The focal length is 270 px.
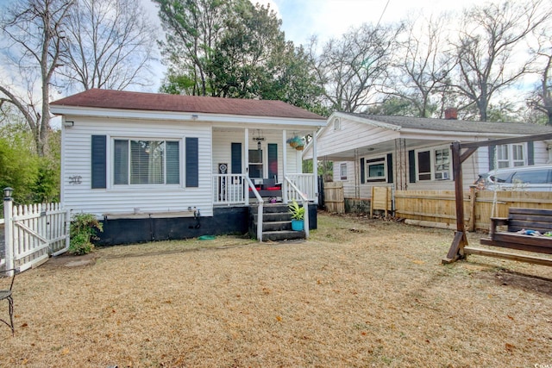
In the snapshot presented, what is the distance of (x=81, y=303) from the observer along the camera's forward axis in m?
3.39

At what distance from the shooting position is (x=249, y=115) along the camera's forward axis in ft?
26.0

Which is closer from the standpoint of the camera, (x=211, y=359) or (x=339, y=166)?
(x=211, y=359)

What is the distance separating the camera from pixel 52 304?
11.1ft

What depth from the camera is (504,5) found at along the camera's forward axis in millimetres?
21250

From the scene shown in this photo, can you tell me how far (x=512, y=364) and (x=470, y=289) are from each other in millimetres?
1672

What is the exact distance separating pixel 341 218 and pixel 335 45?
1946cm

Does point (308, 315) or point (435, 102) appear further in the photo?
point (435, 102)

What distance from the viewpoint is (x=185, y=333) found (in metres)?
2.62

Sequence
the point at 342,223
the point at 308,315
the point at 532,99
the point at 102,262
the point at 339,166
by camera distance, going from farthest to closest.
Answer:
the point at 532,99
the point at 339,166
the point at 342,223
the point at 102,262
the point at 308,315

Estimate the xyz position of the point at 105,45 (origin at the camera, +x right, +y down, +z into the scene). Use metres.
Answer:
(-12.57, -10.24, 20.16)

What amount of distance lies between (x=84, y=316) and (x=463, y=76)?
3017cm

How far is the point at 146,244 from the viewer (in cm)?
709

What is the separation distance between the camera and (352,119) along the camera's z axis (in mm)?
12492

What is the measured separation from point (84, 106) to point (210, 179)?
139 inches

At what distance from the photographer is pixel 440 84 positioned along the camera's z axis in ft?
81.2

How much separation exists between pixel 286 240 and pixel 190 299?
385cm

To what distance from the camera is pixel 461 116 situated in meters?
25.5

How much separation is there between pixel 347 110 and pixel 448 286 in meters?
23.7

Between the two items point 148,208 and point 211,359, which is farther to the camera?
point 148,208

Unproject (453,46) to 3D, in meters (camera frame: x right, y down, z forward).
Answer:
(15.37, -11.89, 23.69)

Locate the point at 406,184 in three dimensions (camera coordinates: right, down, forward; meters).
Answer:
(5.75, 0.00, 12.03)

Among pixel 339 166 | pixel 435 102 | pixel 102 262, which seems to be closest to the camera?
pixel 102 262
